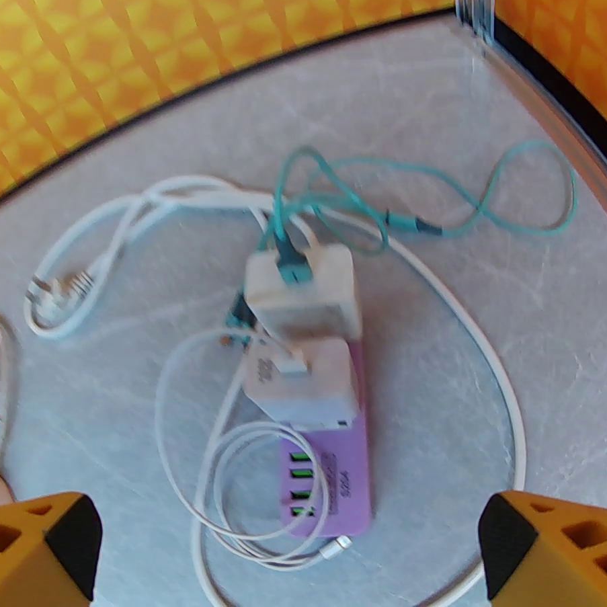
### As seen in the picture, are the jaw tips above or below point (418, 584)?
above

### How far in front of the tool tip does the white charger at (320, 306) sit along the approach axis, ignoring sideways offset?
approx. 13.2cm

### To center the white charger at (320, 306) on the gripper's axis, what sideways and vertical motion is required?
right by 1.9cm, then down by 2.3cm

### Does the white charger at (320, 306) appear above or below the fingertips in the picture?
above

